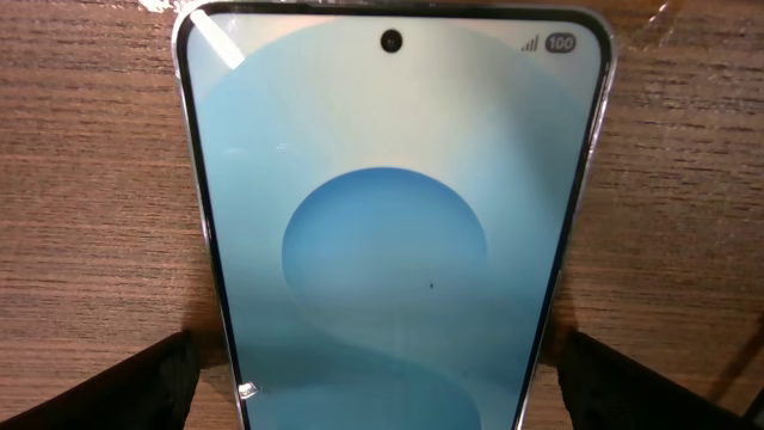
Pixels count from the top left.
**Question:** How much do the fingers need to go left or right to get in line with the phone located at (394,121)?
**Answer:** Maybe 3 mm right.

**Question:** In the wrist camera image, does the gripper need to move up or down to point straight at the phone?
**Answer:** The gripper should go up.

